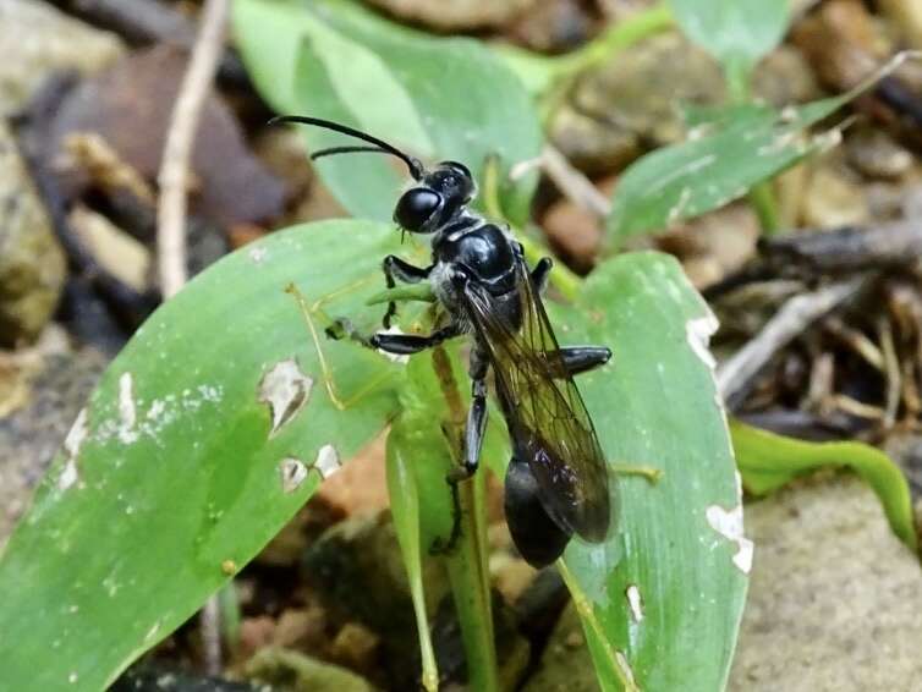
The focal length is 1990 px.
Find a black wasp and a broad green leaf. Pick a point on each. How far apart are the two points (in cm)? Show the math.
Black wasp: pixel (504, 347), depth ~ 10.8 cm
Broad green leaf: pixel (722, 160), depth ~ 13.3 cm
Difference across the image ~ 2.0 cm
Depth difference = 13.3 - 10.8 = 2.5 cm
Distance = sqrt(difference across the image**2 + depth difference**2) = sqrt(2.0**2 + 2.5**2) = 3.2 cm
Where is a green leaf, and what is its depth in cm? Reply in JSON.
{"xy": [808, 457], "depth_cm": 12.0}
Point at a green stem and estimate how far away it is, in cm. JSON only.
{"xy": [762, 188], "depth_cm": 14.6}
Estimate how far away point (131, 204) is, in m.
0.153
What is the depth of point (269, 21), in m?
0.162
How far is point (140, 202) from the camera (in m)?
0.153
